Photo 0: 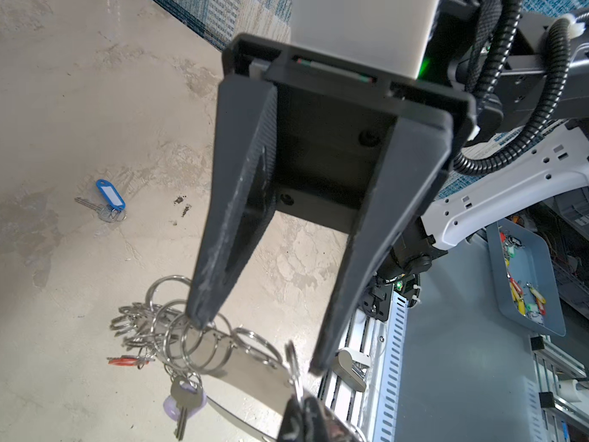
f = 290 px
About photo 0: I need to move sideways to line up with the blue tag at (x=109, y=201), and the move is 25.2 centimetres to the left.
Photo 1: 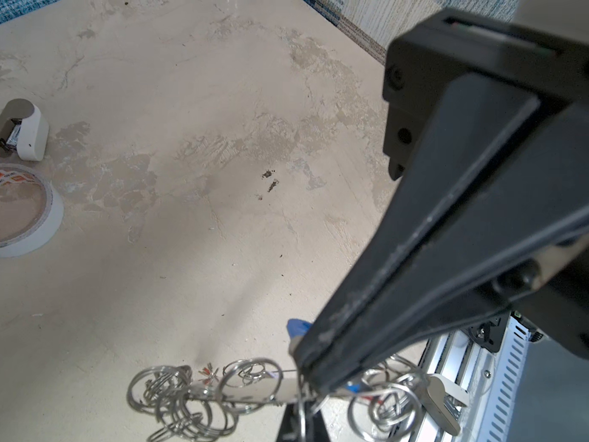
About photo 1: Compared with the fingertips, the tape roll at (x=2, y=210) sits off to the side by 32.1 centimetres to the left.
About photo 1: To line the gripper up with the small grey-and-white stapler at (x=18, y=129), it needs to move 31.5 centimetres to the left.
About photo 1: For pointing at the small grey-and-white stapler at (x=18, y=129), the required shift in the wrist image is up.
